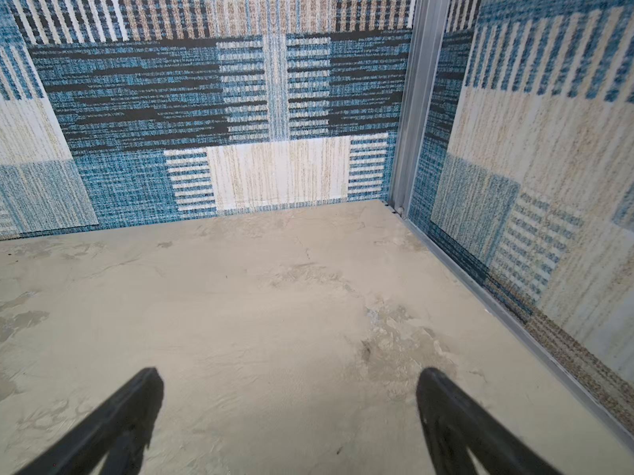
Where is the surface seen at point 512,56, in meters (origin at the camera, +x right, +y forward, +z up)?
(0.213, 0.316, 0.187)

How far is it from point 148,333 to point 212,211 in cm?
27.1

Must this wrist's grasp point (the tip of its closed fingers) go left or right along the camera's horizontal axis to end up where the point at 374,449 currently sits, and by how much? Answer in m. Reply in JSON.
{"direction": "right", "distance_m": 0.049}

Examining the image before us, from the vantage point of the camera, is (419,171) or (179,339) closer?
(179,339)

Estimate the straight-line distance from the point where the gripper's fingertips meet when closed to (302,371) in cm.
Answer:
15.1

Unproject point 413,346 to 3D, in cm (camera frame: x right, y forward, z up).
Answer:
(8.7, 25.9, -9.4)

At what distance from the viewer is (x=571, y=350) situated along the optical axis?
0.298 metres

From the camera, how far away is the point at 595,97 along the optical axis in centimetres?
25.5

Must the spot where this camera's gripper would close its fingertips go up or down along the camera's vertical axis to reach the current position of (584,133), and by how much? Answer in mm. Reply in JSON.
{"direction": "up", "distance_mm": 137}

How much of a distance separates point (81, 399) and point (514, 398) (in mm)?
345

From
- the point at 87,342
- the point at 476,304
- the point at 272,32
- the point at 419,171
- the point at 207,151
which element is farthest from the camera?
the point at 419,171

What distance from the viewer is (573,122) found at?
272mm

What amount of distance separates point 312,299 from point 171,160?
330 mm

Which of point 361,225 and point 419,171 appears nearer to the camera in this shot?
point 361,225

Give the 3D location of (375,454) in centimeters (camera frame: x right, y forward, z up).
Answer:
(3.8, 18.8, -13.8)

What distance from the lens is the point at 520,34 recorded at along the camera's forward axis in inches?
12.06

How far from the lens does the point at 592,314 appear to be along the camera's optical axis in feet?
0.906

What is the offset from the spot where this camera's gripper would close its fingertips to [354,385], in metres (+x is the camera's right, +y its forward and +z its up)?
(0.040, 0.132, -0.065)

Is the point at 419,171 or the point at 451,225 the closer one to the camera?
the point at 451,225

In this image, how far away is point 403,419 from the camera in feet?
0.682

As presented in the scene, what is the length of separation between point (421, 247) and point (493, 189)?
0.356 feet

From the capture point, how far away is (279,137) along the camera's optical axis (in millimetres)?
456

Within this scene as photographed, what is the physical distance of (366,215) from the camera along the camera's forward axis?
0.464 meters

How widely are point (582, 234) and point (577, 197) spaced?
3.2 cm

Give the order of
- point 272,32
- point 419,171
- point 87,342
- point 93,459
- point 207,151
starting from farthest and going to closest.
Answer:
1. point 419,171
2. point 207,151
3. point 272,32
4. point 87,342
5. point 93,459

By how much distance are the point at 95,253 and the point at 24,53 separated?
0.272m

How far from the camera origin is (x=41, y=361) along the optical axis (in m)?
0.223
